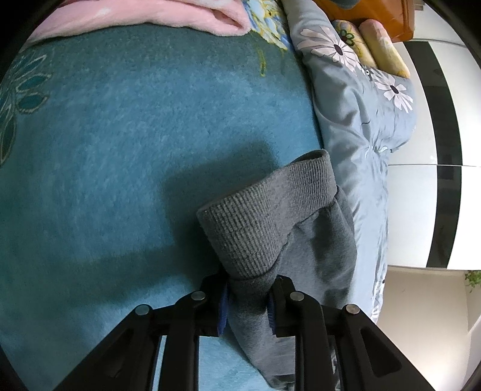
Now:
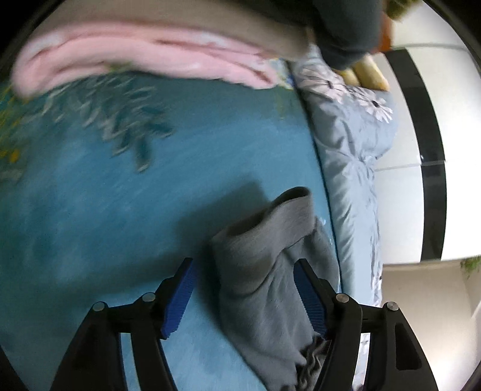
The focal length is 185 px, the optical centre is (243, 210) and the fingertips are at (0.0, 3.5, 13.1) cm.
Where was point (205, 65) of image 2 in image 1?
[121, 8]
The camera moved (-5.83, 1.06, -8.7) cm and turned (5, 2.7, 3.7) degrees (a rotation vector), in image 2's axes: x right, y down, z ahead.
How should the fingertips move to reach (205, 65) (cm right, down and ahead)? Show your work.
Same point in image 1: (121, 8)
Lens distortion: too large to triangulate
Depth: about 13.9 cm
Right of the camera: about -3.8 cm
Down from the camera: about -14.5 cm
From the fingertips = (right, down, depth) - fingertips = (-3.8, -14.5, 13.9) - (0.0, 3.5, 13.1) = (-3.8, -18.0, 0.8) cm
Between the fingers? no
